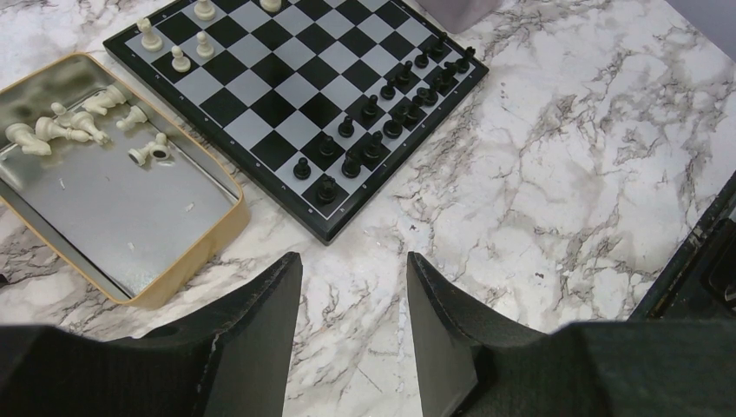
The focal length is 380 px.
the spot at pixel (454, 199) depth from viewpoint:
385 millimeters
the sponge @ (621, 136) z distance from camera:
not found
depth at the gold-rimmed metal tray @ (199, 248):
282 millimeters
